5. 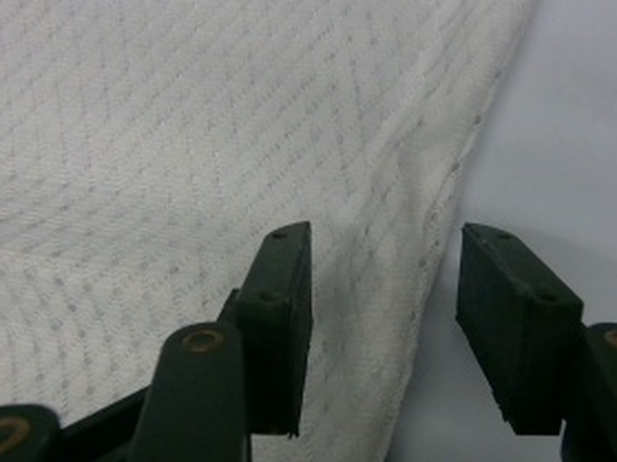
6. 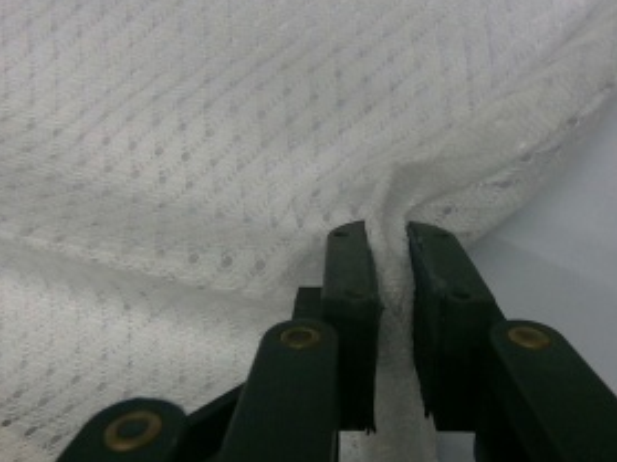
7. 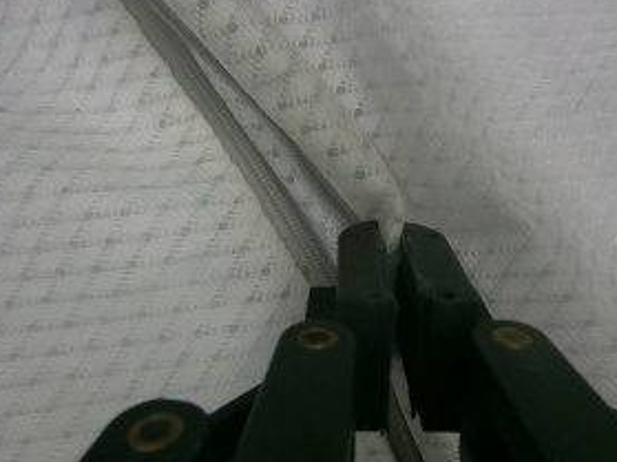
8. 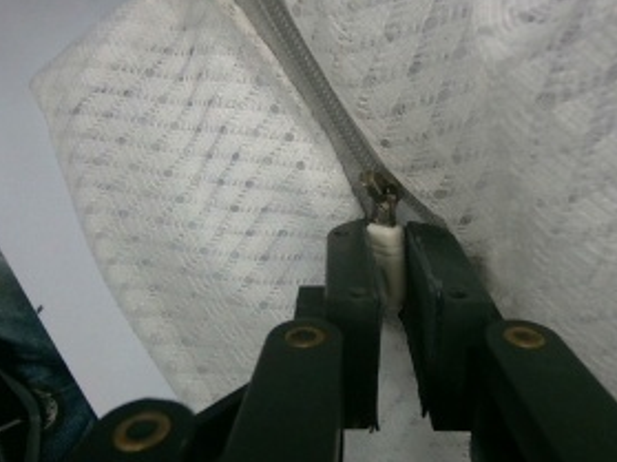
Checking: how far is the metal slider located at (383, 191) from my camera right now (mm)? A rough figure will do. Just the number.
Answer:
107
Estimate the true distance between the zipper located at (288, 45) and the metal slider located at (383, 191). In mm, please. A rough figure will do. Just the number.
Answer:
43
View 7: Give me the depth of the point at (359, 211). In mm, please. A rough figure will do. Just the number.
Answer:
109
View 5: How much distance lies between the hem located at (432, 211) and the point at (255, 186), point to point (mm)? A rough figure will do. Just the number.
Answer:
45
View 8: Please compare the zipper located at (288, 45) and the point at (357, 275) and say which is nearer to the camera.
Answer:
point at (357, 275)
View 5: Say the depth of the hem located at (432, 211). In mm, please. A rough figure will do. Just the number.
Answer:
108
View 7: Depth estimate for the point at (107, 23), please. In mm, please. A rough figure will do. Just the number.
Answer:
116
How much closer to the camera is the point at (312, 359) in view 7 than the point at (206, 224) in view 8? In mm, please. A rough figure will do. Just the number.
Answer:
61
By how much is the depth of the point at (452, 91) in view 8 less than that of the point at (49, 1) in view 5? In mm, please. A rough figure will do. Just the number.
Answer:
35
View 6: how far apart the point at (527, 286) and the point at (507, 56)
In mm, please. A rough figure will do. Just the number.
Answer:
58
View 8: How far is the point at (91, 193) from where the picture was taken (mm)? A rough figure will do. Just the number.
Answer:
136
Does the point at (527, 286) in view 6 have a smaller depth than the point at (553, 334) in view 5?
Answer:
no
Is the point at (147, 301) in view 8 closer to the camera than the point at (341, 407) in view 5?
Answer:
no
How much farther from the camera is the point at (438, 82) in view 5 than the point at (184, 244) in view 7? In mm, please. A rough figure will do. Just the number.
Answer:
28
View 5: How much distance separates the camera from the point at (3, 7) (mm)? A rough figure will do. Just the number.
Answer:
150
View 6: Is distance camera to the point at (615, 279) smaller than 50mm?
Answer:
no
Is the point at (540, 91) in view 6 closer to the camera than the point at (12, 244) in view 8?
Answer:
yes
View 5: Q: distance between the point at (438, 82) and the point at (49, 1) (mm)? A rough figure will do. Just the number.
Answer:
117
